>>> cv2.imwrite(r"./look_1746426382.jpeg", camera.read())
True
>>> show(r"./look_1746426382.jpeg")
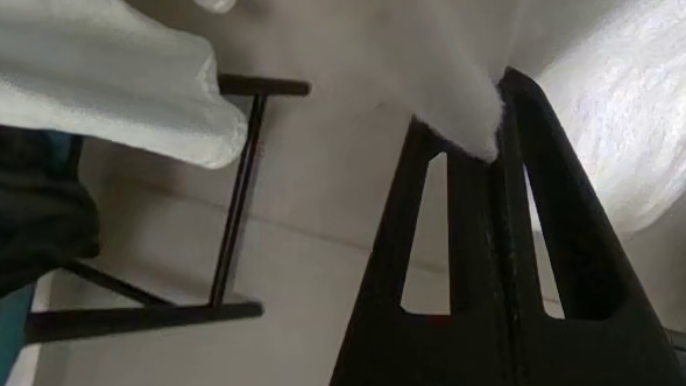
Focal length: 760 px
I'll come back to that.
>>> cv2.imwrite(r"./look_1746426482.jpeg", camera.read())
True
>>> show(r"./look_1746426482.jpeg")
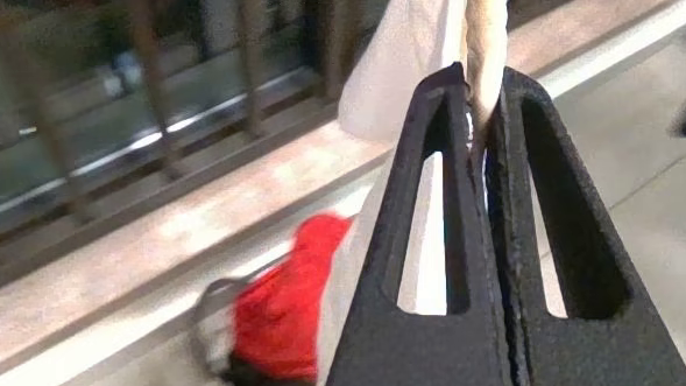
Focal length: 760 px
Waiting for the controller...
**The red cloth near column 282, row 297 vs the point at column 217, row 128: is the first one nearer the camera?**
yes

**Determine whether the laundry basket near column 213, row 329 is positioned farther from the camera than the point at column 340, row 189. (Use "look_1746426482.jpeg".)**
no

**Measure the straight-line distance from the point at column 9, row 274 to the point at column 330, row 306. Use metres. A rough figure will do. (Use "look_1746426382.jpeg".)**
0.6

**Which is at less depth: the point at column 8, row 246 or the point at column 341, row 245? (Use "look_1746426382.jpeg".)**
point at column 8, row 246

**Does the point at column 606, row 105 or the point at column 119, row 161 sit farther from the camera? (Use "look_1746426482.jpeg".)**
point at column 606, row 105

